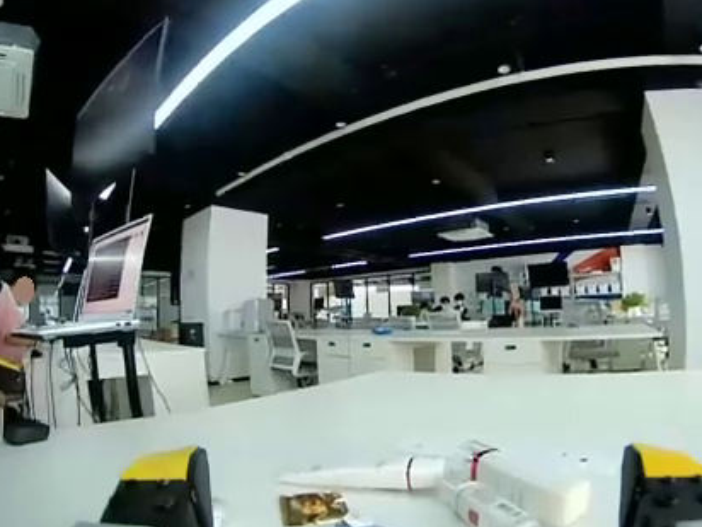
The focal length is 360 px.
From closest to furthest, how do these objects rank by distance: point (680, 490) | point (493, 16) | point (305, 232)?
point (680, 490)
point (493, 16)
point (305, 232)

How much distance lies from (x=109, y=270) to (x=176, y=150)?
11.366 feet

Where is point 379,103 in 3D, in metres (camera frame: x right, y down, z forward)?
(0.201, -1.418, 2.949)

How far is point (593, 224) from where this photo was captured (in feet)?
13.185

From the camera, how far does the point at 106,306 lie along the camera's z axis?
743 millimetres

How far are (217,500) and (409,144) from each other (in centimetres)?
368.7

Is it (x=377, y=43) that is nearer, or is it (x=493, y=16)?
(x=493, y=16)

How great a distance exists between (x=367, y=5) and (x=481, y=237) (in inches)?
137.73

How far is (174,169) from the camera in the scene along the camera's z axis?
407.8cm

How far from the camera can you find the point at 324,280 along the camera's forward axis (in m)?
5.136

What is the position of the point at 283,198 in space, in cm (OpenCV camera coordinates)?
(-97.7, -92.8, 504.2)

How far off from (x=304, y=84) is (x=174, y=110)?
1088 millimetres

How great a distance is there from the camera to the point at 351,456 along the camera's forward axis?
1.416 ft

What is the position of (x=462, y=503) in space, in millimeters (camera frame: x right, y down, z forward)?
(89, 207, 248)

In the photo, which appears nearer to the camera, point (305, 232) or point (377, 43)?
point (377, 43)

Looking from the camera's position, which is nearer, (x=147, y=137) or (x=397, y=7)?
(x=147, y=137)

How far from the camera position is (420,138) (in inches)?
137.02

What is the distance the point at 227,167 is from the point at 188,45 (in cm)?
208.1

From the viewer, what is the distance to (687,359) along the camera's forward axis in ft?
4.782

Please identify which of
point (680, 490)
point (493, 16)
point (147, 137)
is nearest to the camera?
point (680, 490)

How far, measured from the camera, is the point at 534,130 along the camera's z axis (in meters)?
3.008

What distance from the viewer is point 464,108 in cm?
290.7

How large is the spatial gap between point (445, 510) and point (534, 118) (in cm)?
340.8
